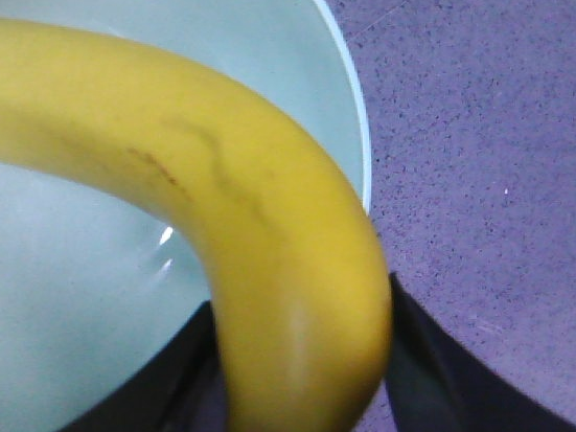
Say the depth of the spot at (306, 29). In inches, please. 7.0 inches, roughly.
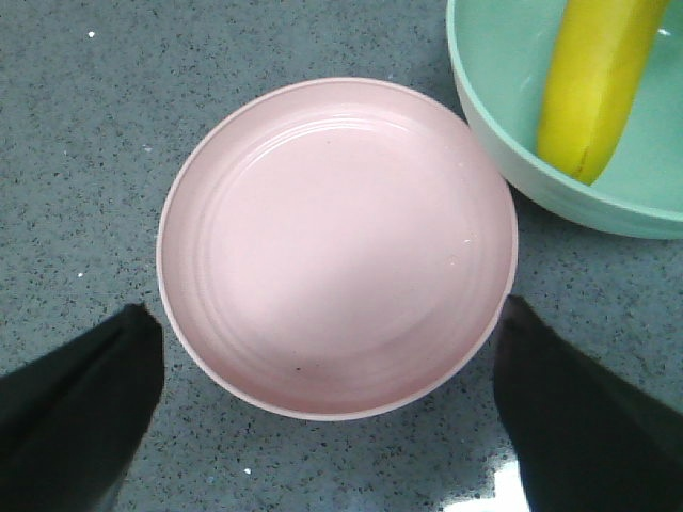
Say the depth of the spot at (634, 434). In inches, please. 2.6 inches, roughly.
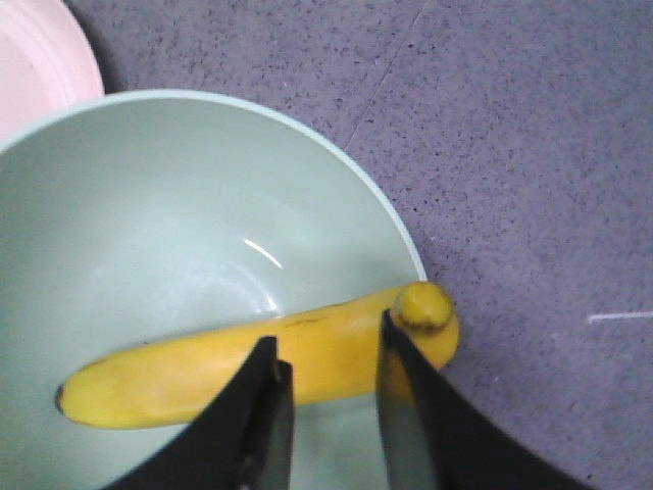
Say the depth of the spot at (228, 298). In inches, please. 10.8 inches, roughly.
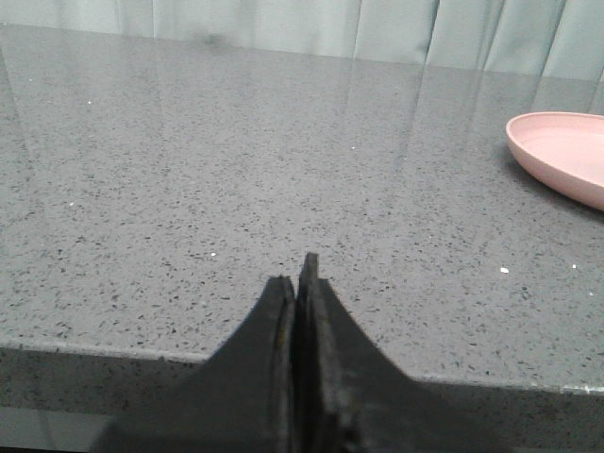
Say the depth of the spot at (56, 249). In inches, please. 9.4 inches, roughly.
